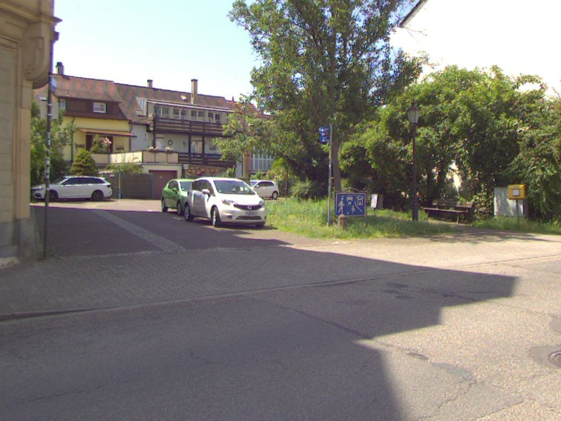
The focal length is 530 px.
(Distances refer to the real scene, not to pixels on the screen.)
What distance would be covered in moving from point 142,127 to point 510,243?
125ft

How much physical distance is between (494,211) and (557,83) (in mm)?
6535

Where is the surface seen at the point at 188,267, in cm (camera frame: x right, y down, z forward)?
(-156, 91, 893)

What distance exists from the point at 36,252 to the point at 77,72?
40.0 meters

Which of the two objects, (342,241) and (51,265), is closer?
(51,265)

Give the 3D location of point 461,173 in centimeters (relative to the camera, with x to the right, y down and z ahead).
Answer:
(711, -142, 2079)

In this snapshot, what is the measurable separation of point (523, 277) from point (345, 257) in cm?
322

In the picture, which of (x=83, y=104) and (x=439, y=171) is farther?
(x=83, y=104)

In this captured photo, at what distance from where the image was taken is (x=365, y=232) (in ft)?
47.2

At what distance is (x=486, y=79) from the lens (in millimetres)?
21111

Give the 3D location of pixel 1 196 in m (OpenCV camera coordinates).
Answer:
(-4.62, -0.23, 8.63)

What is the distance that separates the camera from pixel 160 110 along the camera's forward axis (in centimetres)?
4724

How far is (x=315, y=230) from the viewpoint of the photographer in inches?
569

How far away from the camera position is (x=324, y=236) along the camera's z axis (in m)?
13.6

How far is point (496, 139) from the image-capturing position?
1871cm

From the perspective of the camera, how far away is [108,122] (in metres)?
43.8

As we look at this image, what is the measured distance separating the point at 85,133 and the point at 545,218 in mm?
35736

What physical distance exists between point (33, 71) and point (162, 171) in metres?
30.3

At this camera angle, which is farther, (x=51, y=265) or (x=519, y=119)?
(x=519, y=119)

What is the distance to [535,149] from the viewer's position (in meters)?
17.2

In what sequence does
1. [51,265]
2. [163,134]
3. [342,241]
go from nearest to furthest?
[51,265] → [342,241] → [163,134]

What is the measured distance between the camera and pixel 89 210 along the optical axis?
2047cm

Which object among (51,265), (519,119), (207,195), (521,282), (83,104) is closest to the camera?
(521,282)
